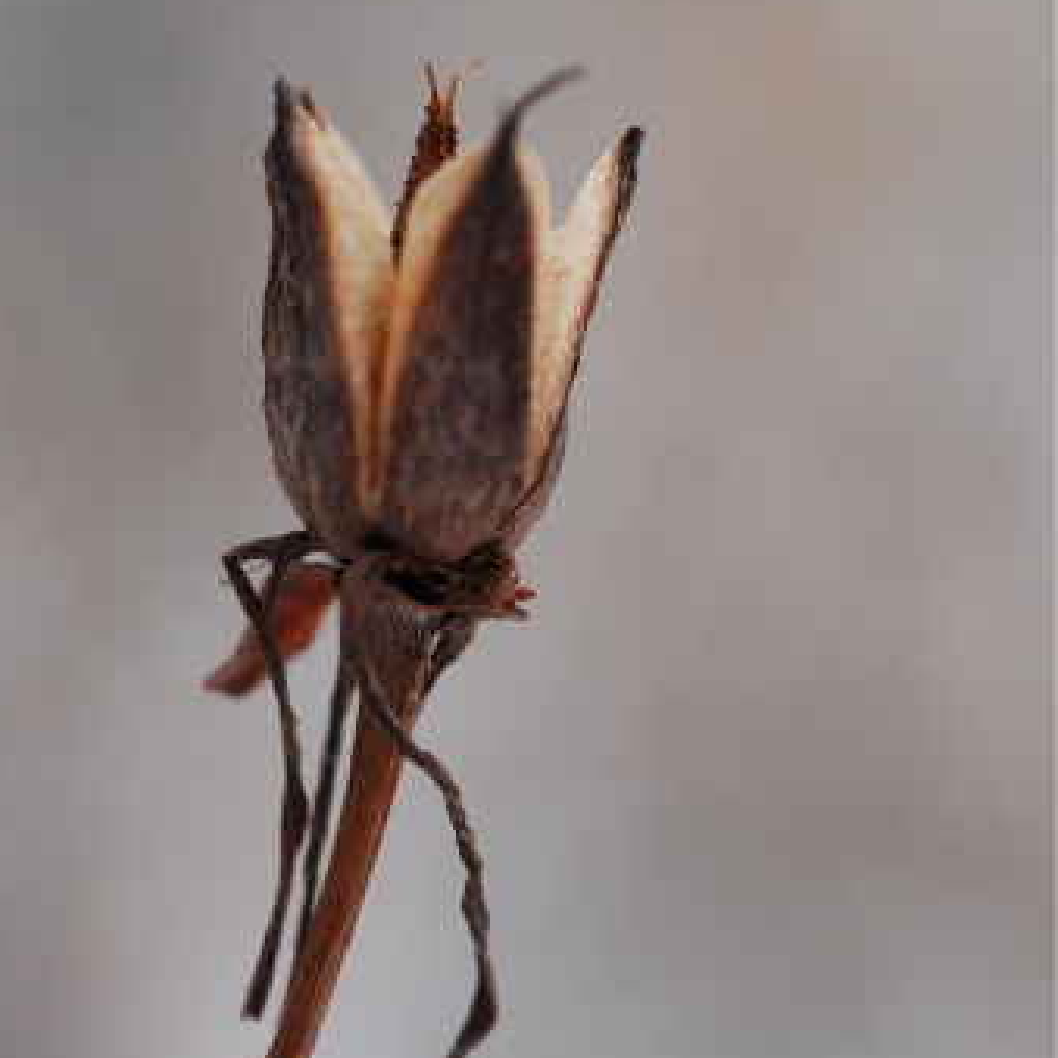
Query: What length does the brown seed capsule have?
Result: 1.7 cm
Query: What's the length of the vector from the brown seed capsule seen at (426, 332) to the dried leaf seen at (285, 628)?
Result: 2.9 cm
